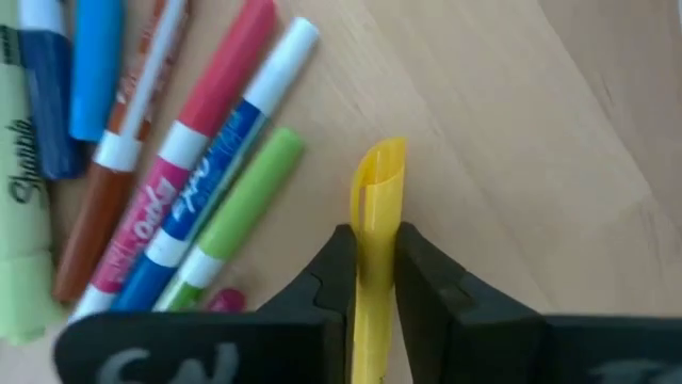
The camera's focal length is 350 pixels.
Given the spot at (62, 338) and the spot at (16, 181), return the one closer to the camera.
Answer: The spot at (62, 338)
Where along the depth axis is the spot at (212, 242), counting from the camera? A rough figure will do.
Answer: 4 inches
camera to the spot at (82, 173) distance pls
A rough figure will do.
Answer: 5 inches
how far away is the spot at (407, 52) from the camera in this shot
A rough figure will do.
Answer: 5 inches
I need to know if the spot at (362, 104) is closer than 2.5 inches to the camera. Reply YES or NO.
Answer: NO
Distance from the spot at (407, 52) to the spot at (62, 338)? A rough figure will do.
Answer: 4 inches
